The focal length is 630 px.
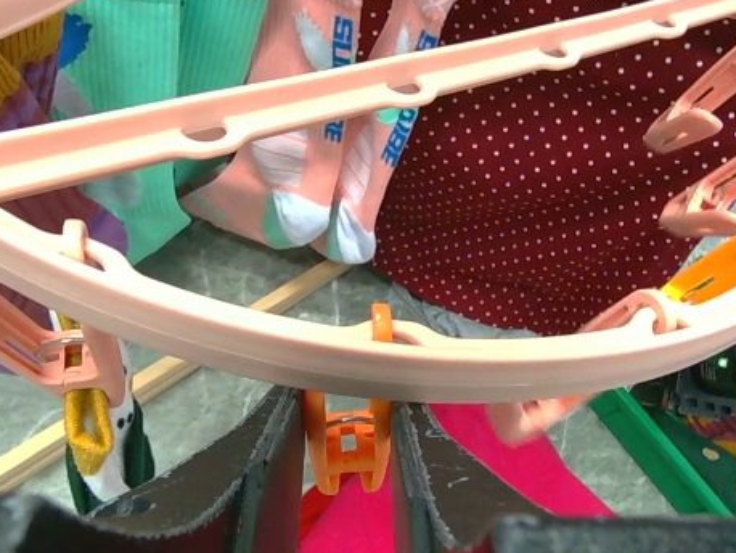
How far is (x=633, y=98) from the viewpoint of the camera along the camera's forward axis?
0.404m

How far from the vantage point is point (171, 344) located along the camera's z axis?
0.391 feet

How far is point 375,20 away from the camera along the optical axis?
0.410 meters

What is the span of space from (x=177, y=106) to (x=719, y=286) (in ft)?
0.511

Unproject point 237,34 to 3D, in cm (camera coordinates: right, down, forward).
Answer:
(-8.4, -15.4, 41.4)

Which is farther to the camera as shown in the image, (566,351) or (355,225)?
(355,225)

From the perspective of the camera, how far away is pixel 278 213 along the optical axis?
50.2cm

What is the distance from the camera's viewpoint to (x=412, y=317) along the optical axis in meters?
0.634

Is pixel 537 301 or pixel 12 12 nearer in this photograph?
pixel 12 12

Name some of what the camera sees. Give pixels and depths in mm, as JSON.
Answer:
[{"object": "orange clip", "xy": [347, 441], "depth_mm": 144}]

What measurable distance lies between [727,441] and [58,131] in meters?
0.712

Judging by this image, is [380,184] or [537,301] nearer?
[380,184]

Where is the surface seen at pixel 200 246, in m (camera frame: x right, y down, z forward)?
(-0.162, -0.028, 0.613)

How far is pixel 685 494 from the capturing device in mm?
598

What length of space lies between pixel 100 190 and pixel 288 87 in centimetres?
34.0

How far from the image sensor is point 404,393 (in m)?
0.121

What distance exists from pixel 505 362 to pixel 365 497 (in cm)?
40.8

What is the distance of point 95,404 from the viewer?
0.144 metres
